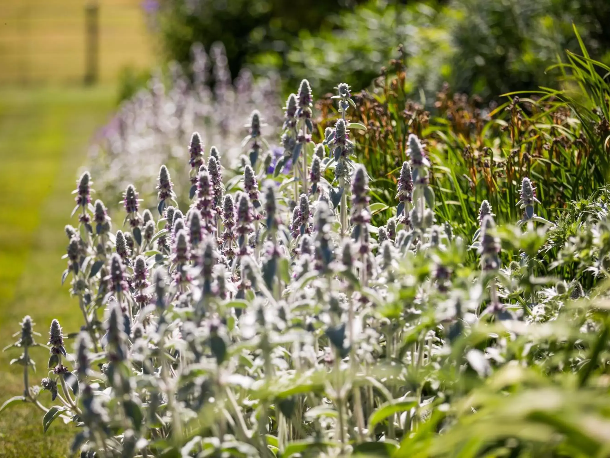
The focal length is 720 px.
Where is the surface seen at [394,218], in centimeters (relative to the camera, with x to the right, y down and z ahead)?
(39, -5, 316)

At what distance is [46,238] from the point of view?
8.73 m

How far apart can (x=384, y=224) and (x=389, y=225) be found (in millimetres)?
796

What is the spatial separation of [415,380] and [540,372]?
1.29 feet

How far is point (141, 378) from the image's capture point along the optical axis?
91.6 inches

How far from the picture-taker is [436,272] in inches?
91.6

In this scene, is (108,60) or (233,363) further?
(108,60)

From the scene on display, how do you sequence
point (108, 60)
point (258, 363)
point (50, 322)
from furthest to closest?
point (108, 60) → point (50, 322) → point (258, 363)

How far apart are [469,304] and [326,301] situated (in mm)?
454

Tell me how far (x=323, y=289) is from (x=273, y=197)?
35 cm

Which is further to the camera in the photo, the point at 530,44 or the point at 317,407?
the point at 530,44

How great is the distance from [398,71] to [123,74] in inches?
496

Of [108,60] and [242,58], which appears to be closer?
[242,58]

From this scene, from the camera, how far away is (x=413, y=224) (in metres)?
2.64

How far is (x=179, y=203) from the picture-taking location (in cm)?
791

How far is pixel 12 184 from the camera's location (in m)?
11.8

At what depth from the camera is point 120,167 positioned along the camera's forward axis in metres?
8.26

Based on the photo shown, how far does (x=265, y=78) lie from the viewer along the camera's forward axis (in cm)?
935

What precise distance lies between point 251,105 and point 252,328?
6.86 m

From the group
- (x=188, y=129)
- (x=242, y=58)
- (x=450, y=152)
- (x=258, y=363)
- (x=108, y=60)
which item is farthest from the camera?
(x=108, y=60)

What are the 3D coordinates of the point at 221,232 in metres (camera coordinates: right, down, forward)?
(-0.40, 0.02, 3.42)

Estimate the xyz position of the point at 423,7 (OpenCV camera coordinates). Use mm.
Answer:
(1410, -2639, 8633)

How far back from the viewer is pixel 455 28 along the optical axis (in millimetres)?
6898
